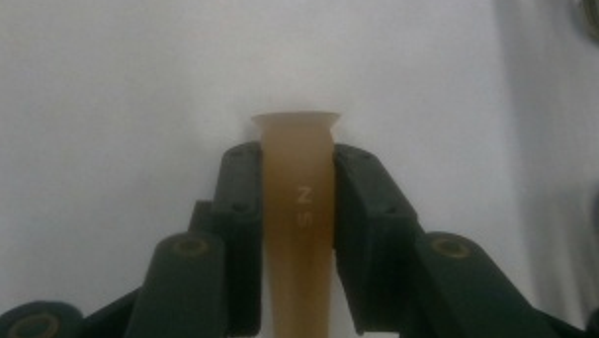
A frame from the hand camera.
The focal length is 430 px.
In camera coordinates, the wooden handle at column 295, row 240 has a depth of 0.086 meters.
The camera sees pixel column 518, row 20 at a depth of 0.123 meters.
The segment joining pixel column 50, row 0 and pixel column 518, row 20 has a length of 0.126 meters.
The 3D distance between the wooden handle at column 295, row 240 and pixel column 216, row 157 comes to 0.036 meters.
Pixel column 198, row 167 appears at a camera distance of 0.110 meters.
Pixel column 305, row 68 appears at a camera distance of 0.114 meters.
